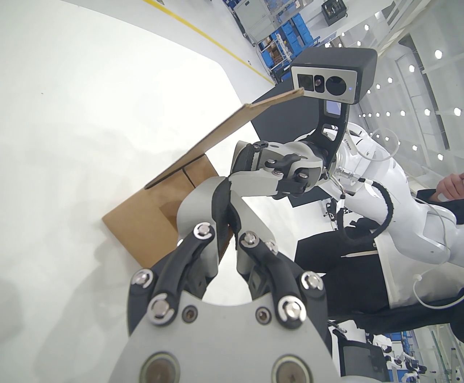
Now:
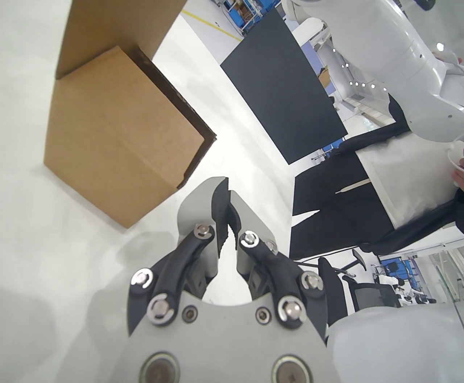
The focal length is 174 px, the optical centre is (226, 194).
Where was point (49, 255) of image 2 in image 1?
[95, 304]
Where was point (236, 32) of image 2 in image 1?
[265, 71]
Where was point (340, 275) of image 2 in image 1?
[330, 328]
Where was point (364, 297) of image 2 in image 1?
[352, 356]
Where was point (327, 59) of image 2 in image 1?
hidden
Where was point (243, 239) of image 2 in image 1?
on the gripper
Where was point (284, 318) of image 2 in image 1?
on the gripper
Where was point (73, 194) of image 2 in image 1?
[120, 248]
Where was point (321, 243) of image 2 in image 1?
hidden
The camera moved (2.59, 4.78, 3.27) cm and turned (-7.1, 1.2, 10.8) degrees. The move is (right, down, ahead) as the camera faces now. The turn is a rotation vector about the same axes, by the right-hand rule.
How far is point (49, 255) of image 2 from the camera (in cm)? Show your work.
Match in image 1: (95, 304)
Lens distortion: too large to triangulate
Depth by eye ≈ 10.4 cm
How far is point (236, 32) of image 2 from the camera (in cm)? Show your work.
Match in image 1: (265, 71)
Lens distortion: too large to triangulate
Depth by eye ≈ 456.5 cm
